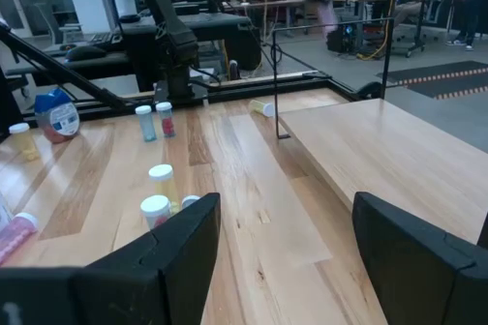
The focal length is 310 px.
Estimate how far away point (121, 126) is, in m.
0.656
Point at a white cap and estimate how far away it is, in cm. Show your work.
Location: (162, 171)
Edge pixels: (148, 173), (172, 173)
Span in pixels = 172 - 148 = 24 px
Actual span: about 2.8 cm
Depth = focal length * actual span / span in pixels = 310 * 2.8 / 24 = 36.2 cm
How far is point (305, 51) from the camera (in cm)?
506.1
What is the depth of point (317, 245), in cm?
32.0
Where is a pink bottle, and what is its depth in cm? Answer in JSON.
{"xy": [15, 233], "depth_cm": 35.1}
